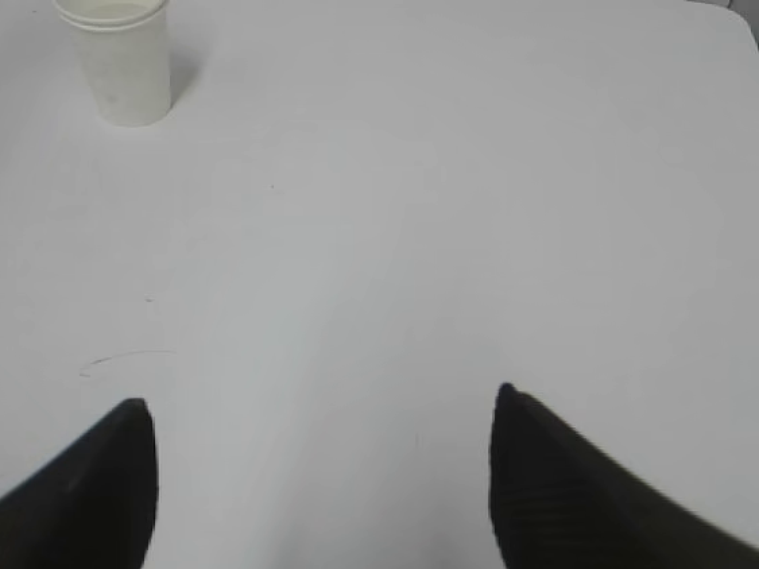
(1) Should the end effector go left or right so it's aligned with the cup seen at <119, 57>?
Solution: left
(2) Robot self-check: advance 200 mm in gripper direction; still short of the cup seen at <119, 57>? Return a boolean.
Solution: true
